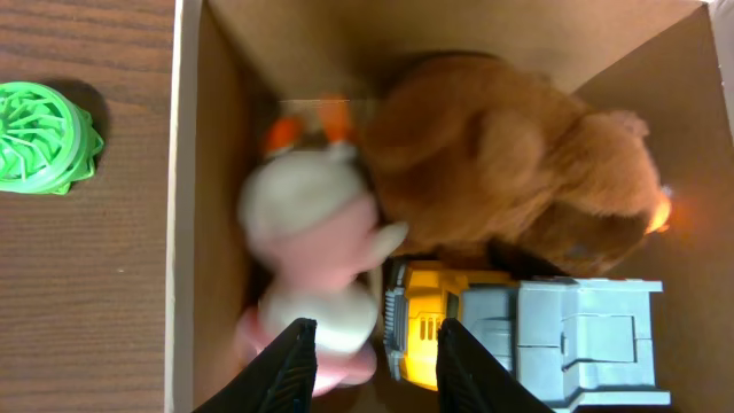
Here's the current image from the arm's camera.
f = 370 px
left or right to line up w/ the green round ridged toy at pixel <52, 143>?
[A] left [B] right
A
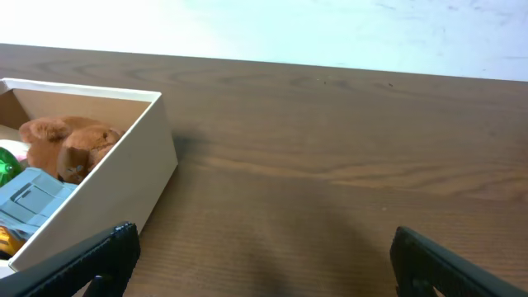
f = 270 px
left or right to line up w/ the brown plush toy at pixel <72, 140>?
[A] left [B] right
A
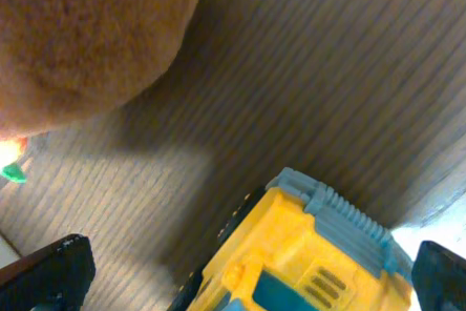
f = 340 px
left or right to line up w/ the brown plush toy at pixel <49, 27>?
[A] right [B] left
B
